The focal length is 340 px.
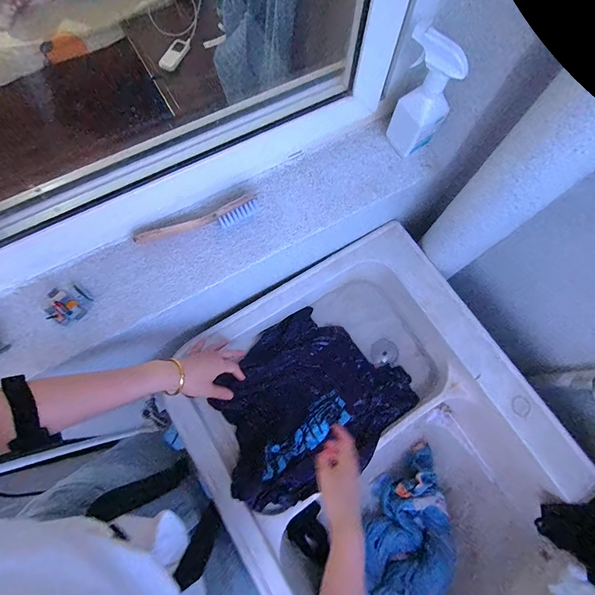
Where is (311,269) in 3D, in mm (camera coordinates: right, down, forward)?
(30, -58, 709)

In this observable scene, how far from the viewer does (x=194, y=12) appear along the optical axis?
1256mm

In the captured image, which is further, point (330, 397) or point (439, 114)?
point (330, 397)

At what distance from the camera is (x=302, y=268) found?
2.318 feet

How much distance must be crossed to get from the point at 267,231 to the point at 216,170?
12.3 cm

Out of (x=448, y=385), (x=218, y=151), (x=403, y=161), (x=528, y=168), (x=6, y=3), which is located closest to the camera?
(x=528, y=168)

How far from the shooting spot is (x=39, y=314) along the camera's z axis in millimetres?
508

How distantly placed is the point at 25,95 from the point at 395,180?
1.46 meters

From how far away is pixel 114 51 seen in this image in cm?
128.4

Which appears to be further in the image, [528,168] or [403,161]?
[403,161]

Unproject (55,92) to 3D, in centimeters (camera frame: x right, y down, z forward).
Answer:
(-91.7, -77.7, 128.2)

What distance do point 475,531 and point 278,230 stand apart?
790mm

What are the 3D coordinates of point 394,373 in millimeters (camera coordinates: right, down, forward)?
(212, 165, 738)

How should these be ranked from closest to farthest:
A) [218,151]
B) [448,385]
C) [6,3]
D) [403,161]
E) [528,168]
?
[528,168]
[218,151]
[403,161]
[448,385]
[6,3]

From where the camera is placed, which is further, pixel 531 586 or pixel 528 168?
pixel 531 586

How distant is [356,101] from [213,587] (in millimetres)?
799

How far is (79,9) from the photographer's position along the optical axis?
1.22m

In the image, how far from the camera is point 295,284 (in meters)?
0.70

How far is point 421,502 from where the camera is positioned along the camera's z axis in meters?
0.71

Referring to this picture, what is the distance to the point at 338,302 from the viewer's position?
2.615 feet

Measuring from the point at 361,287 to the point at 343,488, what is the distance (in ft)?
1.55

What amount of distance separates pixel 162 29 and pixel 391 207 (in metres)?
1.24

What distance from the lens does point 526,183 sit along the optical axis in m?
0.45
